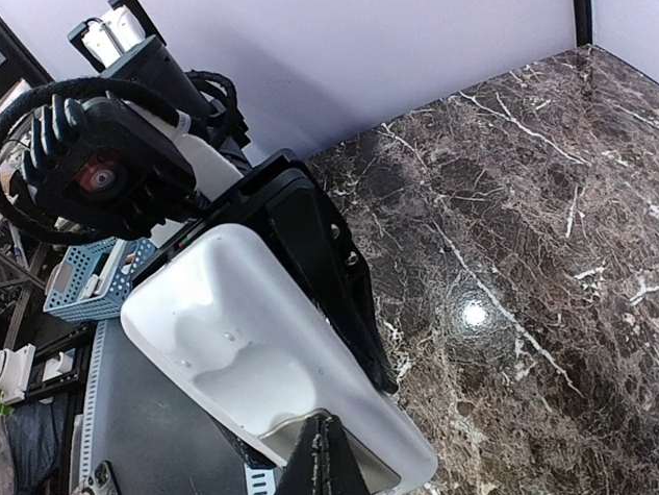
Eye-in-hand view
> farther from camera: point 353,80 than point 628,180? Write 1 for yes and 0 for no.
1
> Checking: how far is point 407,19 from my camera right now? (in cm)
53.0 cm.
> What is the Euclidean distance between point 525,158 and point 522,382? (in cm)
I'd say 31.3 cm.
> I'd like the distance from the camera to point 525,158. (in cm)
Somewhere near 44.9 cm.
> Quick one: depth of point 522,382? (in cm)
I'd say 29.9 cm.
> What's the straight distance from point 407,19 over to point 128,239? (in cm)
About 61.6 cm apart.
